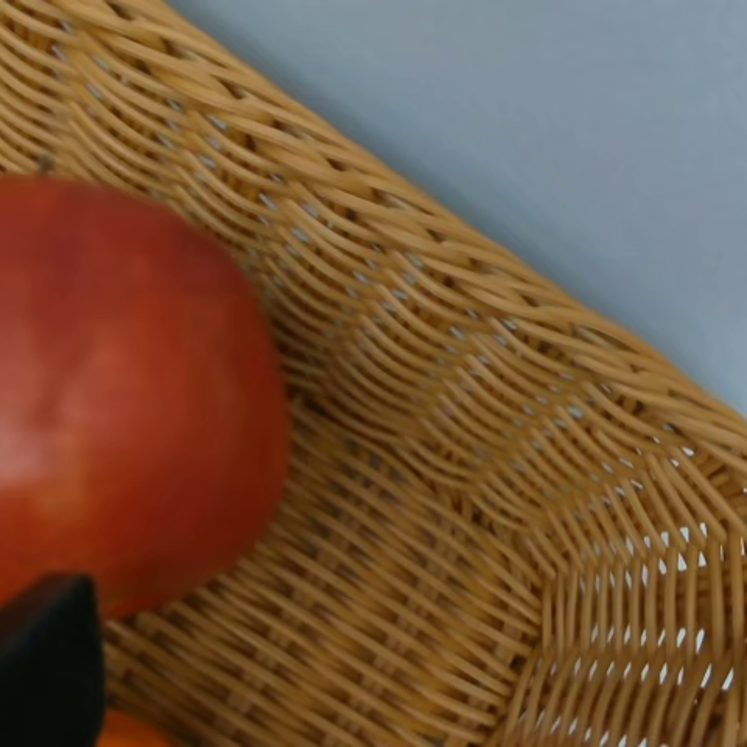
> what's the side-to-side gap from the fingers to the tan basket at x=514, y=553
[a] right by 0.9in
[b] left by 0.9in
[a] right by 0.9in
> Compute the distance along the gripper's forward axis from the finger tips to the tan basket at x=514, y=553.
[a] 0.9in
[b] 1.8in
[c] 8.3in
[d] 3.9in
[d] 3.9in
